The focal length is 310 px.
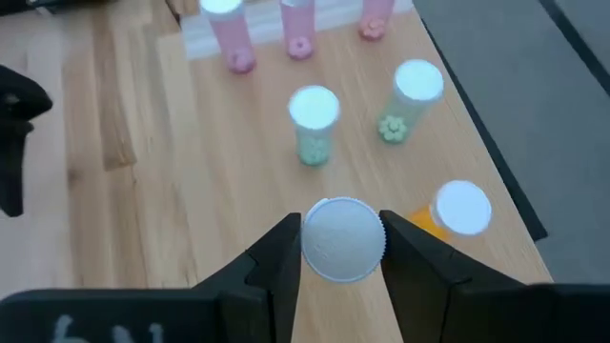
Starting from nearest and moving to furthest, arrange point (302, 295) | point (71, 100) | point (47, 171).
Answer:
1. point (302, 295)
2. point (47, 171)
3. point (71, 100)

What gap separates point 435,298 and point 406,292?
0.015 m

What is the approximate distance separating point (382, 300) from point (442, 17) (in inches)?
66.25

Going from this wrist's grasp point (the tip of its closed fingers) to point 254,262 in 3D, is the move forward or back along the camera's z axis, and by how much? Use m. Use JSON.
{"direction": "back", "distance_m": 0.041}

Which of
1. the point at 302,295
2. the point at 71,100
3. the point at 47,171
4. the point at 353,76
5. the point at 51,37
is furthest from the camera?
the point at 51,37

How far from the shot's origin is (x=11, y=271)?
33.5cm

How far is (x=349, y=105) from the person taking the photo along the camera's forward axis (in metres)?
0.235

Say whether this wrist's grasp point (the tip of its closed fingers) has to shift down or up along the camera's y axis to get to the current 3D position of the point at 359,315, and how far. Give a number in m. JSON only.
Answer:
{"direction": "down", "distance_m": 0.068}

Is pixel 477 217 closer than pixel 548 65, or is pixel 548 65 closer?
pixel 477 217

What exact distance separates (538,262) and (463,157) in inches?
3.21

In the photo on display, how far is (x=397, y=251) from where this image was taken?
8.4 centimetres

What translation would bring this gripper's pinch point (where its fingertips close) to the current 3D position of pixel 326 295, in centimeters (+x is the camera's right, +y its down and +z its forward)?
(0.0, 5.8, 8.2)

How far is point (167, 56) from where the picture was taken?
0.428 meters

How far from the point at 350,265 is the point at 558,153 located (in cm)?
155.4

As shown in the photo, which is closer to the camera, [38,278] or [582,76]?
[38,278]

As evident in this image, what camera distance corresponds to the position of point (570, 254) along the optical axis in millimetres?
1117

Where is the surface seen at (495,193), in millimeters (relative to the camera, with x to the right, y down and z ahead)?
(128, 15, 212)

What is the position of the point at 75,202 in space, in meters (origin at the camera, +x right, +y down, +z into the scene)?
(-0.274, 0.035, 0.360)

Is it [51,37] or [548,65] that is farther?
[548,65]

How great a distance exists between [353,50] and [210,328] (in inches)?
9.82

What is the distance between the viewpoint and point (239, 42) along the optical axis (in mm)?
217

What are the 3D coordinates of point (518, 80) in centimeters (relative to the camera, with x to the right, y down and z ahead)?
(95.0, -41.8, 138.9)

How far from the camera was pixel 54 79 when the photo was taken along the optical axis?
0.416 metres

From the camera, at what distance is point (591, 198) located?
3.913 feet

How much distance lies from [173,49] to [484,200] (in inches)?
17.23

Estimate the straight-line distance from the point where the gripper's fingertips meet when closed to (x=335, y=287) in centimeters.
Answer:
9.9

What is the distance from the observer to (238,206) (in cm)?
20.9
